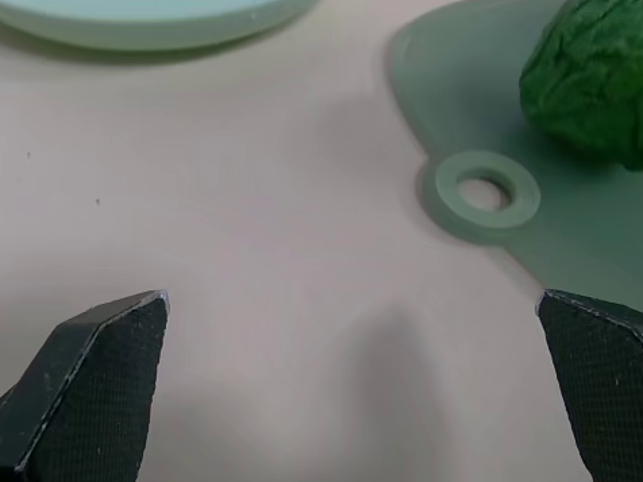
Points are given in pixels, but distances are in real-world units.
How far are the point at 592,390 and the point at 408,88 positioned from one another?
155 mm

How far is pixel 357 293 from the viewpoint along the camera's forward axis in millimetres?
153

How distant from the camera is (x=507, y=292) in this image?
158 millimetres

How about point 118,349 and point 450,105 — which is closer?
point 118,349

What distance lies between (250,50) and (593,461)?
19.4cm

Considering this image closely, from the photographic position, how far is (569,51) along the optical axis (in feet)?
0.542

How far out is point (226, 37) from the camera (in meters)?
0.217

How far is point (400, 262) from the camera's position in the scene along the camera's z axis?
162mm

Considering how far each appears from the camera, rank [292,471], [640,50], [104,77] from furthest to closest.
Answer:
1. [104,77]
2. [640,50]
3. [292,471]

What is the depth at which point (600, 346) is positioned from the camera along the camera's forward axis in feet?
0.266

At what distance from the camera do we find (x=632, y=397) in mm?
73

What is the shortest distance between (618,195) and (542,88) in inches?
1.79

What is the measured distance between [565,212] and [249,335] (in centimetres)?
11.1

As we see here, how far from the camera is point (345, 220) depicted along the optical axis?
171 millimetres

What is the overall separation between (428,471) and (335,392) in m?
0.029

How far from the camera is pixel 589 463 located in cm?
8.5

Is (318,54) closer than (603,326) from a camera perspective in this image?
No

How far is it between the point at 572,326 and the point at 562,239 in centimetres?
8.8

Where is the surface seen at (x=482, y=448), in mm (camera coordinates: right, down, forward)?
(38, 50, 126)

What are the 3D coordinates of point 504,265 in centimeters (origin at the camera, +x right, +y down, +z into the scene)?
(5.5, 0.7, 16.3)

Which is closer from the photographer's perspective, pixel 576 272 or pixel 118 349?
pixel 118 349

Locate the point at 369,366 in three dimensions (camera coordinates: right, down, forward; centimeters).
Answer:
(1.2, 3.3, 13.8)

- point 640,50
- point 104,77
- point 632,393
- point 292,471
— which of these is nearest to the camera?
point 632,393
